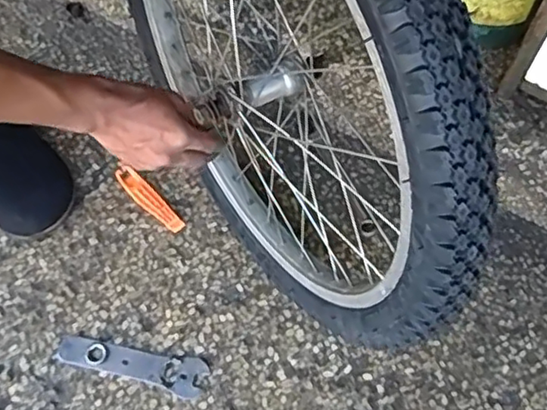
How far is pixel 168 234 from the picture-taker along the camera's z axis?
2.435 feet

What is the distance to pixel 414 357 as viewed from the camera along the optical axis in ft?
2.198

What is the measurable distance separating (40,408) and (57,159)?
299 mm

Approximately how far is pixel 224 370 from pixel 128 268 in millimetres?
167

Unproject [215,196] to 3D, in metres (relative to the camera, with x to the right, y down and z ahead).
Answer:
(-0.070, -0.010, 0.736)

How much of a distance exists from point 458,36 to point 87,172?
58.1 centimetres

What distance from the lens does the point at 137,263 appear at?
0.726m

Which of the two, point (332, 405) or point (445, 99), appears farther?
point (332, 405)

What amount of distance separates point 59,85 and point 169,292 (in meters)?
0.279

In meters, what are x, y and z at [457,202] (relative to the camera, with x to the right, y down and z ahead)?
(0.104, -0.001, 0.339)

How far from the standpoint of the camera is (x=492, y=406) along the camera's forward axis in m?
0.646

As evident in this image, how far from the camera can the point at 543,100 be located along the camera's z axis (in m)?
0.673

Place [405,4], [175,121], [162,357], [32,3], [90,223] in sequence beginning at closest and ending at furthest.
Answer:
[405,4] → [175,121] → [162,357] → [90,223] → [32,3]

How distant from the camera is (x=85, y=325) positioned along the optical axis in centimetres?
68.8

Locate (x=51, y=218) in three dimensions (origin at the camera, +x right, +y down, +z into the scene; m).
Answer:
(-0.264, 0.017, 0.741)

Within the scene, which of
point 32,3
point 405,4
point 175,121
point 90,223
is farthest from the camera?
point 32,3

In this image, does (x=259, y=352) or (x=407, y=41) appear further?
(x=259, y=352)

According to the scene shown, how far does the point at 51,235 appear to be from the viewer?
737 millimetres

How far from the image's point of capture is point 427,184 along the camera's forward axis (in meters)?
0.340

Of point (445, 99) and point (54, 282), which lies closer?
point (445, 99)

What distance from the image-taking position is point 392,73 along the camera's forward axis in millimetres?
324

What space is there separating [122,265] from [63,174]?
14.5 cm

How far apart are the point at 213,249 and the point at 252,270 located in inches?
2.13
